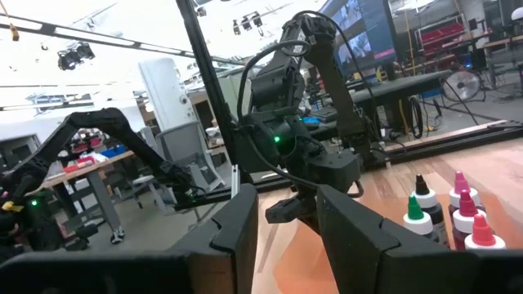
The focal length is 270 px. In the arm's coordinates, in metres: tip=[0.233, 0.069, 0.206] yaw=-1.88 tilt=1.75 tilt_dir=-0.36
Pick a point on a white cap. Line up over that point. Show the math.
White cap: at (420, 225)
Where the gripper would land: below the image
Gap right in the image ≈ 0.127 m
Gap up in the image ≈ 0.154 m
Image right, in the arm's axes = (cos(yaw), sin(yaw)) = (cos(-1.88), sin(-1.88)) = (-0.304, -0.953)
Image up, in the arm's axes = (-sin(yaw), cos(yaw)) = (0.953, -0.304)
Move = gap right × image right + gap up × image up = 0.127 × (-0.304, -0.953) + 0.154 × (0.953, -0.304) = (0.108, -0.168) m
Goal = tip + move = (0.233, 0.069) + (0.108, -0.168) = (0.341, -0.099) m
Distance to move = √(0.108² + (-0.168)²) = 0.200 m
Already lined up (within 0.02 m)? 0.200 ≥ 0.02, so no
